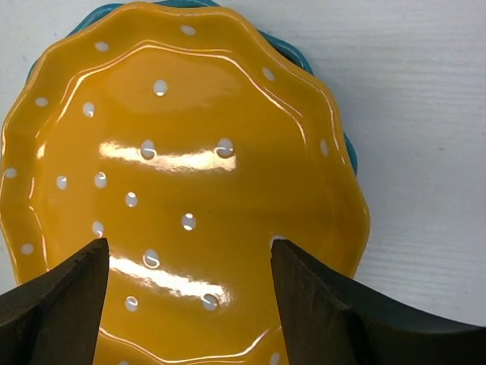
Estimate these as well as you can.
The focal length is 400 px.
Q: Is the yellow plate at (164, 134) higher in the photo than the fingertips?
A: Yes.
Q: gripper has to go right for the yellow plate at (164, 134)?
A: No.
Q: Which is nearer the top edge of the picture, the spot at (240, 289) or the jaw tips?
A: The jaw tips are closer to the top edge than the spot at (240, 289).
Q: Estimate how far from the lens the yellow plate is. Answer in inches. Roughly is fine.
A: I'd estimate 7 inches.
